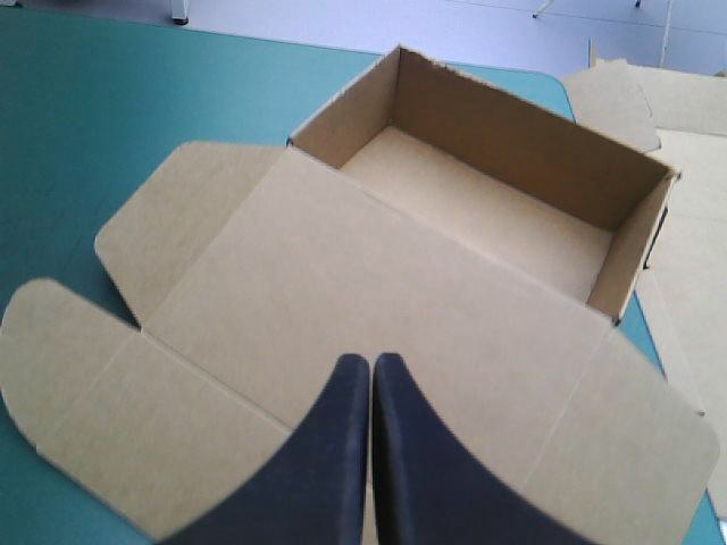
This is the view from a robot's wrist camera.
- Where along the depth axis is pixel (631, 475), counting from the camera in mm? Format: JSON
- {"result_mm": 362}
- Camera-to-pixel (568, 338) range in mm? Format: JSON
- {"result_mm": 388}
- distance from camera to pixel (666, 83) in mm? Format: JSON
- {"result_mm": 829}
